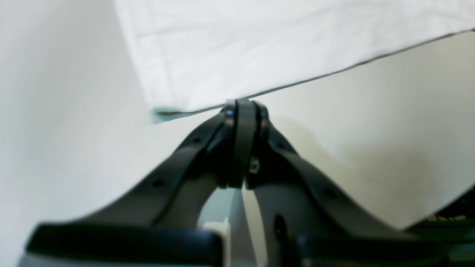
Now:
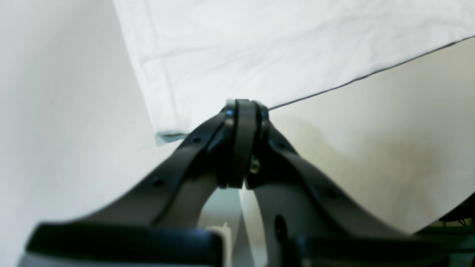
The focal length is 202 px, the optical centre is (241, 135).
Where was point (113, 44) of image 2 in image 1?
[111, 18]
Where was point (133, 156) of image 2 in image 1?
[127, 131]
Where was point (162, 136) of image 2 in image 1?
[159, 114]
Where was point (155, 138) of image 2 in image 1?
[151, 116]
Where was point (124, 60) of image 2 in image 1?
[121, 35]
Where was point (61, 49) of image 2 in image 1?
[56, 21]
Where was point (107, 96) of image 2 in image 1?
[102, 70]
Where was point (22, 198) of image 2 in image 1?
[7, 169]
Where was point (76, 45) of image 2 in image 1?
[72, 17]
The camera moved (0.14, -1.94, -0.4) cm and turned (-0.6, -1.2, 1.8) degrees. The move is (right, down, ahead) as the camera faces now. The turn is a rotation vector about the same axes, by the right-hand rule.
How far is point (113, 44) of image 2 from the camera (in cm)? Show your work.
Same point in image 1: (111, 18)
Lens distortion: small
Without the rotation = (111, 18) rotated by (0.6, 1.2, -1.8) degrees = (113, 21)
Disparity in y = 21 - 44 = -23 px
Pixels from centre = 21 - 135 = -114 px
Depth = (focal length * move down - pixels from centre * move ahead) / disparity = (202 * (-1.94) - (-114) * (-0.4)) / (-23) = (-391.88 - 45.6) / (-23) = -437.48 / (-23) = 19.0 cm
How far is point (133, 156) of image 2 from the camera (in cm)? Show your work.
Same point in image 1: (127, 131)
Lens distortion: small
Without the rotation = (127, 131) rotated by (0.6, 1.2, -1.8) degrees = (132, 132)
Disparity in y = 132 - 156 = -24 px
Pixels from centre = 132 - 135 = -3 px
Depth = (focal length * move down - pixels from centre * move ahead) / disparity = (202 * (-1.94) - (-3) * (-0.4)) / (-24) = (-391.88 - 1.2) / (-24) = -393.08 / (-24) = 16.4 cm
